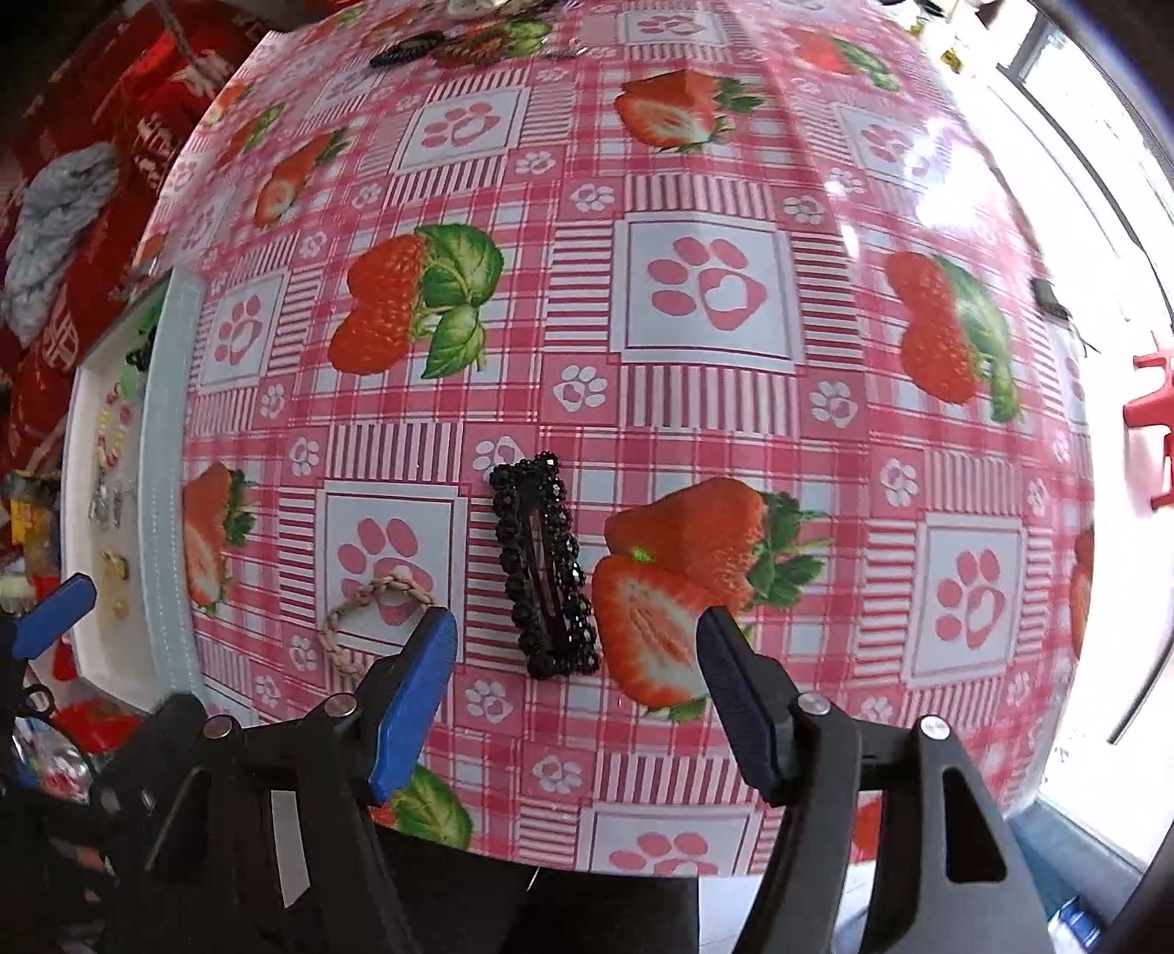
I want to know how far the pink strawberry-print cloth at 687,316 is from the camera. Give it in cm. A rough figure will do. 16 cm
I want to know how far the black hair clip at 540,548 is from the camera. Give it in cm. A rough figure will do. 16 cm
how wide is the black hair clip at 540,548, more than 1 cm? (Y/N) Y
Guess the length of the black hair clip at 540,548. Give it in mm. 78 mm
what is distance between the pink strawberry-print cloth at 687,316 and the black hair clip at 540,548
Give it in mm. 103 mm
